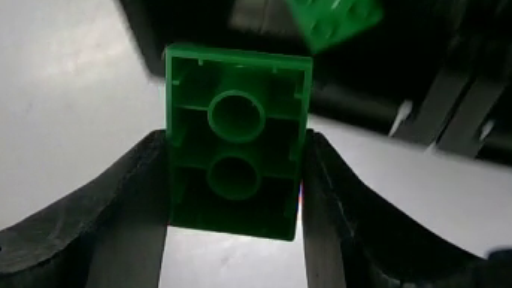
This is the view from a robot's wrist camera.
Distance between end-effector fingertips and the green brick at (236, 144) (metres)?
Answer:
Around 0.009 metres.
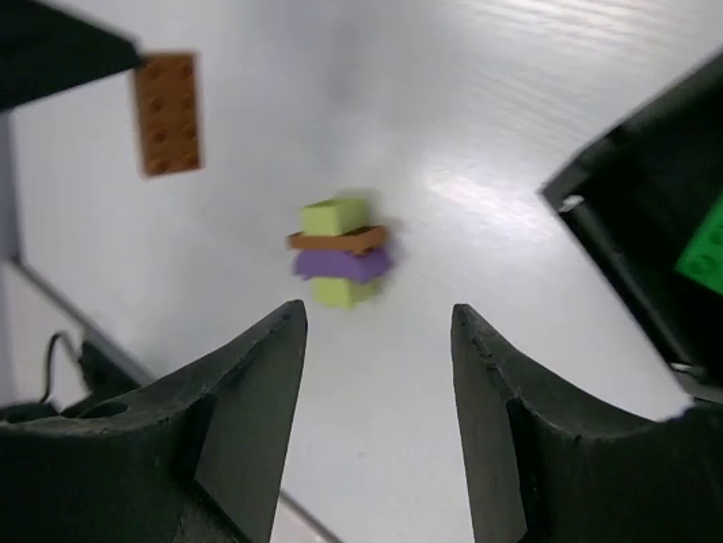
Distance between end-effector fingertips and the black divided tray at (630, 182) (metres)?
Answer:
Around 0.171 metres.
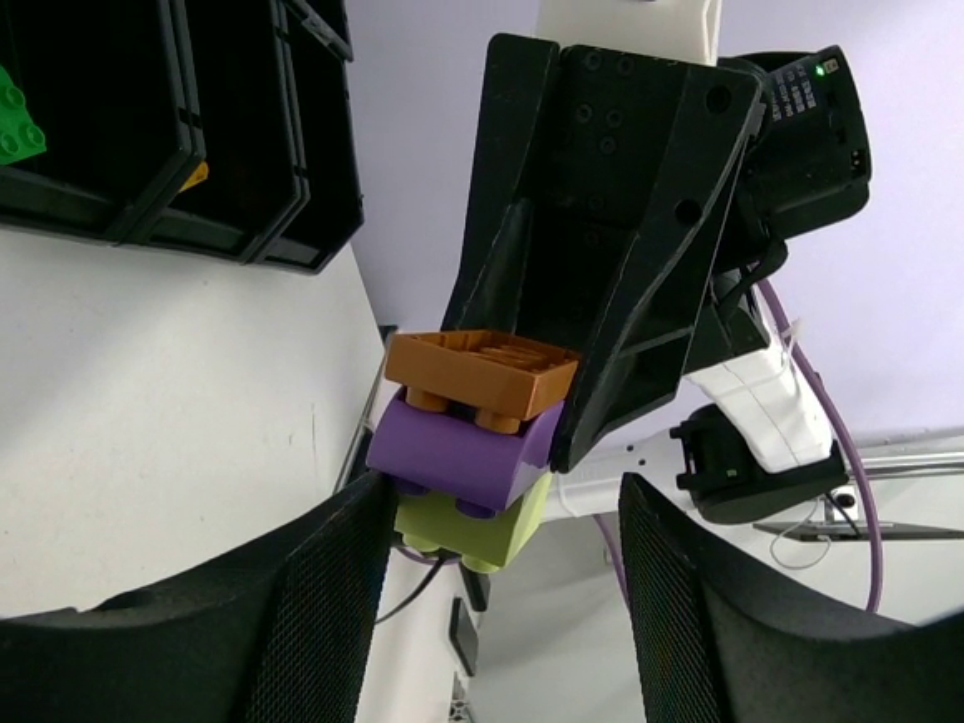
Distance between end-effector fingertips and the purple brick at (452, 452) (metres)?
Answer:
Around 0.025 metres.
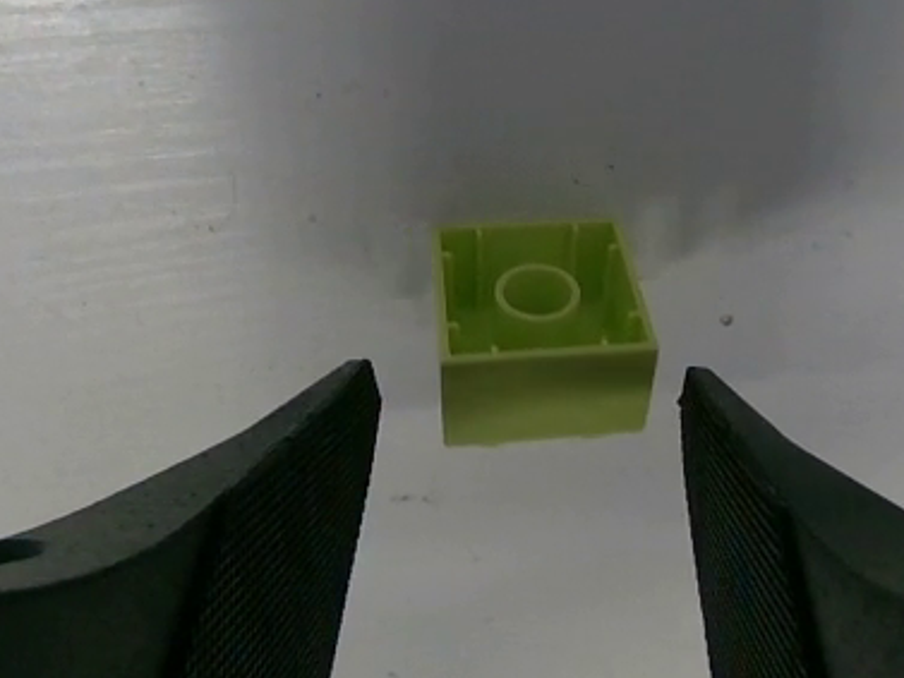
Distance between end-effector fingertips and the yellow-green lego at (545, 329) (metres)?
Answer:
Around 0.015 metres.
